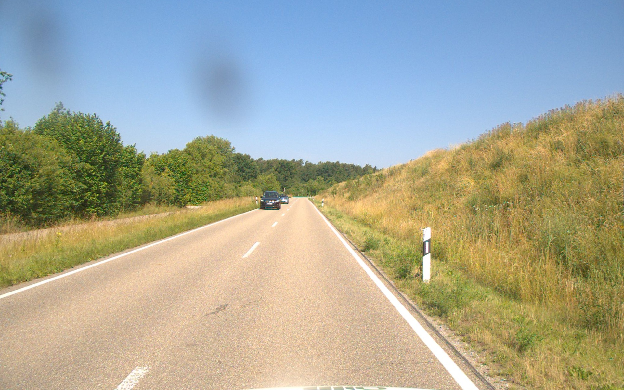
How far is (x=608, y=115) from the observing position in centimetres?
1768

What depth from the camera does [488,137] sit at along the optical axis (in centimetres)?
3047

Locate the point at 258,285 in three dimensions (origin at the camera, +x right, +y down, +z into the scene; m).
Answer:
(-0.97, 1.47, 8.62)

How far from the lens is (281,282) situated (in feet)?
29.3

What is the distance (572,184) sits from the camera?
12.9 metres

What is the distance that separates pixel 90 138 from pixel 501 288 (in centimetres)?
2777

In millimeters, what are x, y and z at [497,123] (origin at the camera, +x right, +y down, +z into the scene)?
(9837, -3537, 28657)

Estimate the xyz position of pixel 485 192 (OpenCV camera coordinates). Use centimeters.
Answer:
(543, 1, 1693)

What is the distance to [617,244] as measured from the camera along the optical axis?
8.75m

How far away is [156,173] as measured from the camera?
4806 cm

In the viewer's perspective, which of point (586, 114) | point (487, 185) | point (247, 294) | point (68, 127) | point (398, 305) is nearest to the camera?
point (398, 305)

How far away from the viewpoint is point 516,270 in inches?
355

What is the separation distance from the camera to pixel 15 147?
2350cm

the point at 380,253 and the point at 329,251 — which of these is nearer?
the point at 380,253

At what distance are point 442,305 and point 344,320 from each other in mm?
1437

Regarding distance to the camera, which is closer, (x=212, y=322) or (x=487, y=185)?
(x=212, y=322)

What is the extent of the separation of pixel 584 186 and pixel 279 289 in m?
8.96

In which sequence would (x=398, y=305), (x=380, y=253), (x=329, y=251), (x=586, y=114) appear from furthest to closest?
(x=586, y=114) → (x=329, y=251) → (x=380, y=253) → (x=398, y=305)

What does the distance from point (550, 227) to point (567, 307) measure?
2.57 m

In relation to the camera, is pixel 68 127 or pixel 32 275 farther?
pixel 68 127

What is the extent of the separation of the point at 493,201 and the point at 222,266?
378 inches

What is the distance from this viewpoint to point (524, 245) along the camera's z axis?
10230mm

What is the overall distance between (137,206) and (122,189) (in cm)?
427
